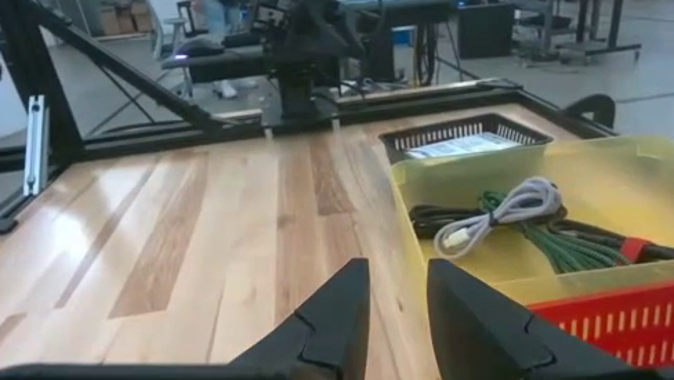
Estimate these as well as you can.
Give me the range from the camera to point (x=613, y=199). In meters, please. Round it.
Estimated at 0.42 meters.
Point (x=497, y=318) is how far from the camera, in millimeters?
Roughly 72 millimeters from the viewpoint.
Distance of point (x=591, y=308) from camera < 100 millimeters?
No
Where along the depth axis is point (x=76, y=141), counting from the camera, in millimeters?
That's 709 millimeters.
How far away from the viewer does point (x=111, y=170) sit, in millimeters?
Depth: 664 millimeters.
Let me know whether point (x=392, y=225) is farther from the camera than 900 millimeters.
No
